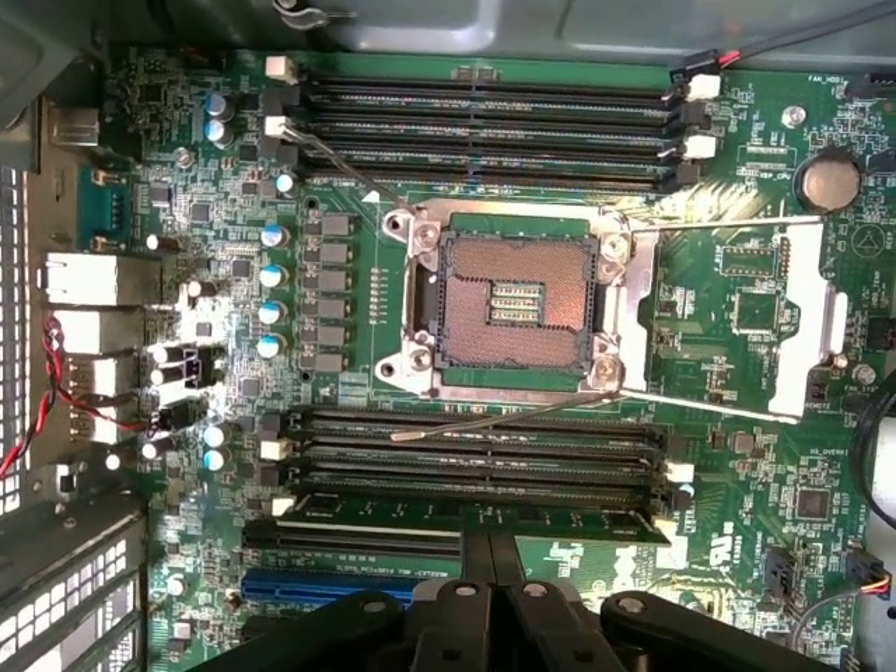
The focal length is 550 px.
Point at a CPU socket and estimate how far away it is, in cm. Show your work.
Pixel: (534, 301)
Opposite edges: (404, 297), (638, 309)
Apparent span = sqrt((638 - 404)^2 + (309 - 297)^2) = 234 px
Actual span: about 8.6 cm
Distance = focal length * actual span / apparent span = 550 * 8.6 / 234 = 20.2 cm
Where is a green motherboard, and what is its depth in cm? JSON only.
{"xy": [770, 486], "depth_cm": 21.3}
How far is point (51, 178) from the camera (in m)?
0.19
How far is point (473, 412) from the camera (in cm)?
21.4
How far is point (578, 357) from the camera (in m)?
0.21
